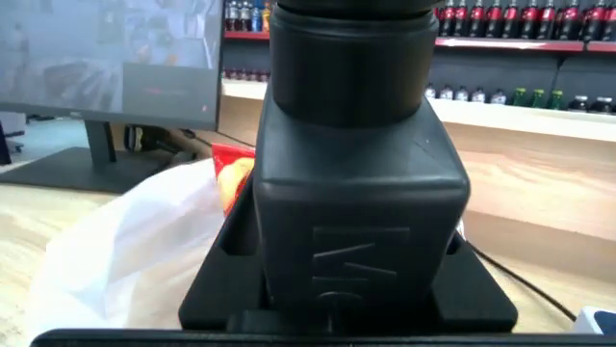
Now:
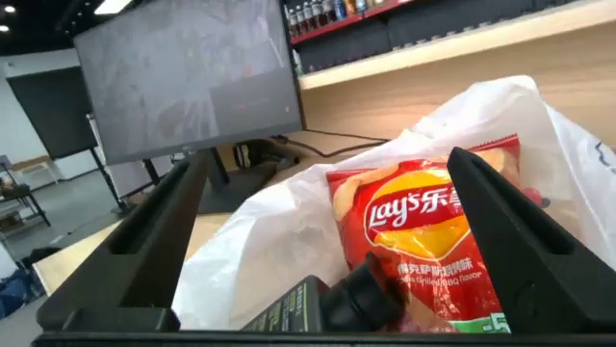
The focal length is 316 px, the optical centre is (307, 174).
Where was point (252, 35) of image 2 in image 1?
[186, 28]
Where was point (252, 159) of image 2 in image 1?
[144, 144]
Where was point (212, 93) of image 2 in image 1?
[124, 68]
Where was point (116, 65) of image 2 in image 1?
out of view
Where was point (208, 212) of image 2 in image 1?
[86, 189]
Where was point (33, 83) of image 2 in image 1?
out of view
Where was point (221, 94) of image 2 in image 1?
[135, 72]
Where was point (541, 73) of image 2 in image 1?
hidden
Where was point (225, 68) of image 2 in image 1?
[147, 48]
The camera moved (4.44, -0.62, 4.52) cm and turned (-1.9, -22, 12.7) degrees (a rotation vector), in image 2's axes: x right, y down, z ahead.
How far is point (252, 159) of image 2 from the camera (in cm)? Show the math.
Match in image 1: (144, 144)
Lens distortion: small
Corrected for the turn = (144, 144) rotated by (1.9, 22, -12.7) degrees = (273, 157)
Disparity in x = 273 - 252 = 21 px
Pixels from centre = 273 - 307 = -34 px
Depth = (focal length × move right - pixels from centre × move ahead) / disparity = (316 × 4.44 - (-34) × 4.52) / 21 = (1403.04 - (-153.68)) / 21 = 1556.72 / 21 = 74.1 cm
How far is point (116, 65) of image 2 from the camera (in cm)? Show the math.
Match in image 1: out of view, so can't triangulate
Estimated depth ≈ 61.7 cm
